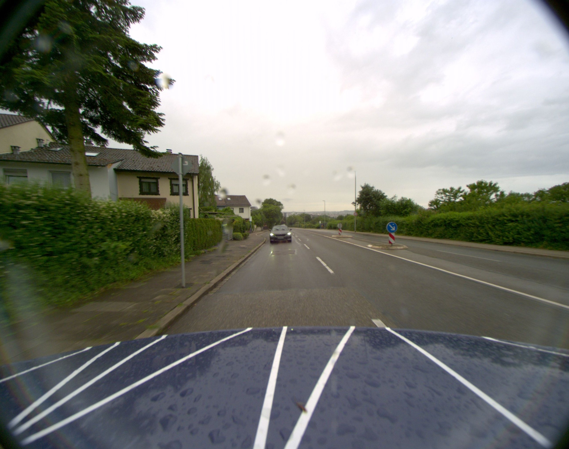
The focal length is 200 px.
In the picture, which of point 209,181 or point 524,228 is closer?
point 524,228

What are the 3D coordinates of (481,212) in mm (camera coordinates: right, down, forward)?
(13501, -1007, 13788)

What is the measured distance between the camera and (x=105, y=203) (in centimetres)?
530

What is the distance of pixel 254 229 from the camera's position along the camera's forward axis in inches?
1750

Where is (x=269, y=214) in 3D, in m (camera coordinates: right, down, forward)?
(-5.73, -4.37, 68.65)

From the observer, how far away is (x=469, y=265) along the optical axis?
725cm

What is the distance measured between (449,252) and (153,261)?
1391 centimetres

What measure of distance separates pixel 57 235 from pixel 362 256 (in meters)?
9.81

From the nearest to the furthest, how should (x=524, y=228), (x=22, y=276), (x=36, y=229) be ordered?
(x=22, y=276) < (x=36, y=229) < (x=524, y=228)

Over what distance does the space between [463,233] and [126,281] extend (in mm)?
19957

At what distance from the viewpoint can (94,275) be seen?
4458 mm

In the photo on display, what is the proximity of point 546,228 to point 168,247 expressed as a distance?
18236 millimetres

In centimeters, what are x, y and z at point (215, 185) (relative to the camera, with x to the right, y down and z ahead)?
(-1318, -772, 3775)

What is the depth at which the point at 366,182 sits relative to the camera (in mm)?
33031

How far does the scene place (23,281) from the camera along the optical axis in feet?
10.6

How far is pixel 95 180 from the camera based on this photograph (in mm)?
14475

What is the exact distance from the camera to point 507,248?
1174 cm

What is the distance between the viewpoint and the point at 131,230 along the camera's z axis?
17.9ft

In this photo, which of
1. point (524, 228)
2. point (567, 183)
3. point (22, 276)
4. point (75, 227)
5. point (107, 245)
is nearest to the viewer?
point (22, 276)

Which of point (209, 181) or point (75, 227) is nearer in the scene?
point (75, 227)

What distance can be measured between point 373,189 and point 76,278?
34.9 metres

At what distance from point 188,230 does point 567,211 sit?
1794 cm

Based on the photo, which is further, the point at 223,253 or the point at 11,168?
the point at 11,168
